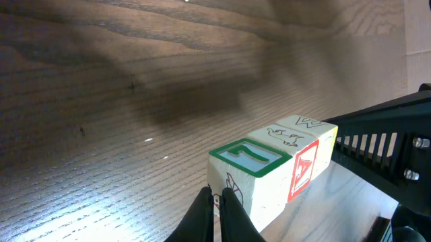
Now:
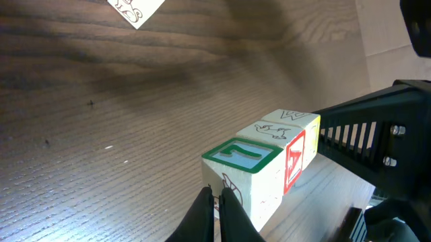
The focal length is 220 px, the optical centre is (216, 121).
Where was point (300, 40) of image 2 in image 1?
[347, 31]
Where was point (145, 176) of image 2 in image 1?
[185, 175]
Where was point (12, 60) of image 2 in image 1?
[47, 26]
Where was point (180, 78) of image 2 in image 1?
[227, 64]
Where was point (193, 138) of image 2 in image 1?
[236, 134]
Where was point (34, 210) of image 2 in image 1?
[65, 209]
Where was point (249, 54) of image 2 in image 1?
[298, 42]
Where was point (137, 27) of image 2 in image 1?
[186, 0]
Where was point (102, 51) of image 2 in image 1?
[147, 24]
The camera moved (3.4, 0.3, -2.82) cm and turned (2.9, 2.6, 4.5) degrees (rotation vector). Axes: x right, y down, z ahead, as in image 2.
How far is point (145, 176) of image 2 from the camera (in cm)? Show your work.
Same point in image 1: (185, 175)
Lens distortion: small
With the camera's turn undone = (185, 175) rotated by (-2.9, -2.6, -4.5) degrees = (179, 190)
Parallax in x = 179 - 145 = 34 px
Pixels from centre = 179 - 216 = -37 px
Depth = (focal length * move right - pixels from centre * move ahead) / parallax = (220 * 3.4 - (-37) * (-2.82)) / 34 = (748 - 104.34) / 34 = 643.66 / 34 = 18.9 cm
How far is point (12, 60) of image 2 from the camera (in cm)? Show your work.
Same point in image 1: (47, 26)
Lens distortion: small
With the camera's turn undone = (47, 26) rotated by (-2.9, -2.6, -4.5) degrees = (27, 50)
Parallax in x = 27 - 12 = 15 px
Pixels from centre = 27 - 216 = -189 px
Depth = (focal length * move right - pixels from centre * move ahead) / parallax = (220 * 3.4 - (-189) * (-2.82)) / 15 = (748 - 532.98) / 15 = 215.02 / 15 = 14.3 cm
